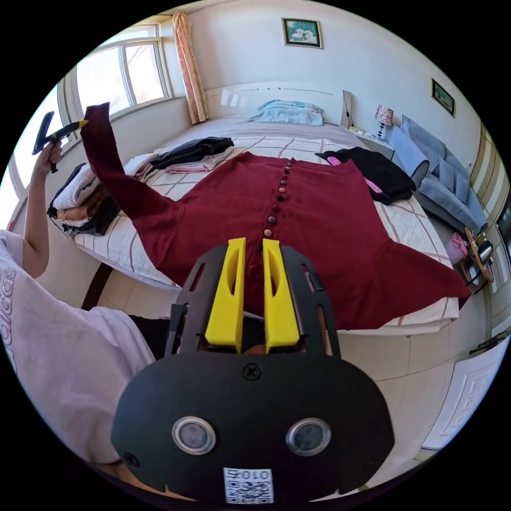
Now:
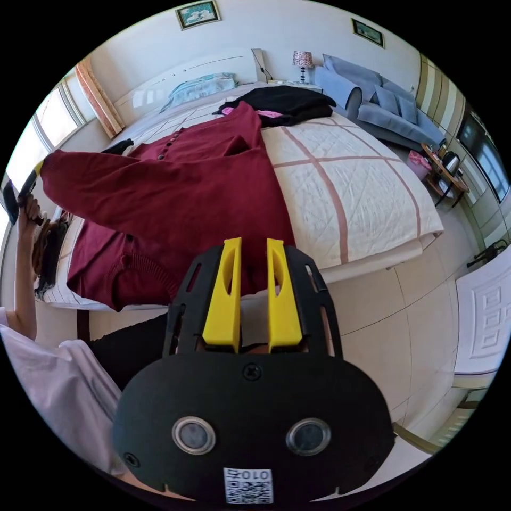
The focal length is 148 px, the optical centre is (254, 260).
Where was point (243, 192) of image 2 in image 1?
[364, 260]
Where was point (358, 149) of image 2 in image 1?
[425, 245]
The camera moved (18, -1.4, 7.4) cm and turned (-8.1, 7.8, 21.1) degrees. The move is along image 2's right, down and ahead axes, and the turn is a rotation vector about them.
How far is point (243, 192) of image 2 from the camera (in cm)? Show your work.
In image 1: (364, 260)
Lens distortion: too large to triangulate
Depth ≈ 19.6 cm
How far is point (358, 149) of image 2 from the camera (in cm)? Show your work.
In image 1: (425, 245)
Lens distortion: too large to triangulate
Depth ≈ 21.8 cm
